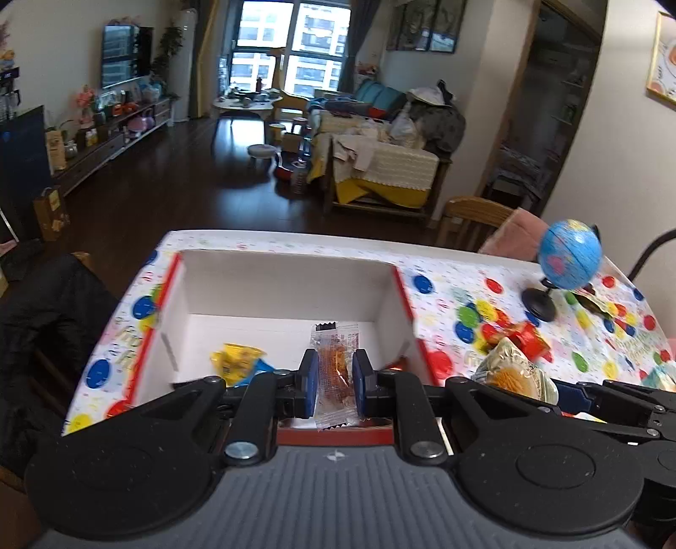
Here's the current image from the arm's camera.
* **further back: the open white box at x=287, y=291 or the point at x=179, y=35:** the point at x=179, y=35
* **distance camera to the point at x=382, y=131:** 2.0 m
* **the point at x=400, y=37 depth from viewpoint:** 2.8 m
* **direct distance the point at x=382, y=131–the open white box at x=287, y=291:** 2.0 m
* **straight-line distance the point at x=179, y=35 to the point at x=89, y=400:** 4.4 m
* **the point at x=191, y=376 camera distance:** 0.3 m
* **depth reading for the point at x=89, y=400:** 0.3 m
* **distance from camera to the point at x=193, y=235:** 0.5 m
